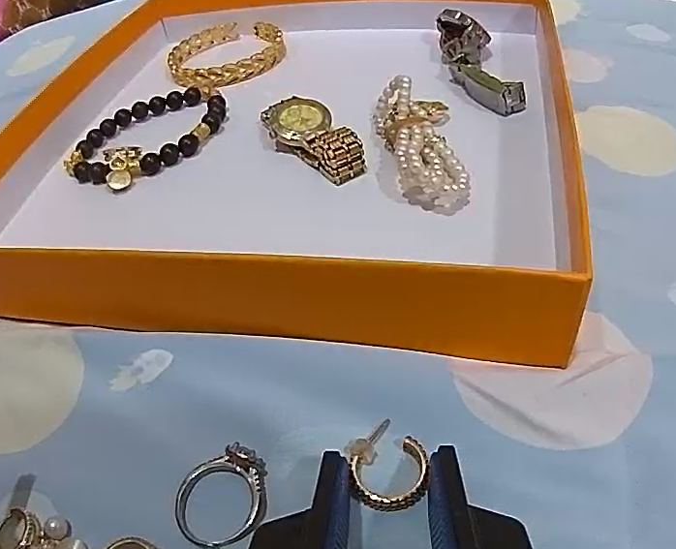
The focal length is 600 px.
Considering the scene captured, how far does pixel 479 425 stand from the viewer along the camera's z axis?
12.9cm

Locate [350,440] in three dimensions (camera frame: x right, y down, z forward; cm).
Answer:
(0.2, 3.7, 13.1)

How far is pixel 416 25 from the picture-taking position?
281 mm

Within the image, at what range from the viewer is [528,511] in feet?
0.371

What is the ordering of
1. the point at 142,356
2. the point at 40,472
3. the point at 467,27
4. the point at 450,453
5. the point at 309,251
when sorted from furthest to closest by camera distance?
the point at 467,27 → the point at 309,251 → the point at 142,356 → the point at 40,472 → the point at 450,453

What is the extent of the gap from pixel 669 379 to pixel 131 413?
136 mm

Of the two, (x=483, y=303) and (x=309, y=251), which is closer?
(x=483, y=303)

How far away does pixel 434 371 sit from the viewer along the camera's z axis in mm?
141

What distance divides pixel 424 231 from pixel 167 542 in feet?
0.365

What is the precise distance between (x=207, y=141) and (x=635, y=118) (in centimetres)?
16.8

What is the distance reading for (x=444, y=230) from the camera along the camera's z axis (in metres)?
0.176

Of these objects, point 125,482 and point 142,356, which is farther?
point 142,356

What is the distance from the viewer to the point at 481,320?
0.130 metres

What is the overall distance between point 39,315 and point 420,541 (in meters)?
0.130

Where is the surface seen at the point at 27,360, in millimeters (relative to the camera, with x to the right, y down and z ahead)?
(-94, 24, 163)

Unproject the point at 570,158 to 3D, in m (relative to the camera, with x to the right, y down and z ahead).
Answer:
(0.063, -0.033, 0.154)

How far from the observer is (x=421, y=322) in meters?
0.135

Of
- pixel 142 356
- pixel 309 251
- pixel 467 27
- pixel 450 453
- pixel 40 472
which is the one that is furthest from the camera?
pixel 467 27

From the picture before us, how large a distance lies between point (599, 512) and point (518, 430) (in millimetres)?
26

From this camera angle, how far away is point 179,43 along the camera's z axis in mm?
288

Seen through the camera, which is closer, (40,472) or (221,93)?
(40,472)

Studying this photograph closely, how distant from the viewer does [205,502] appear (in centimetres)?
12.5

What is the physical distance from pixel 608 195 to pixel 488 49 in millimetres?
114
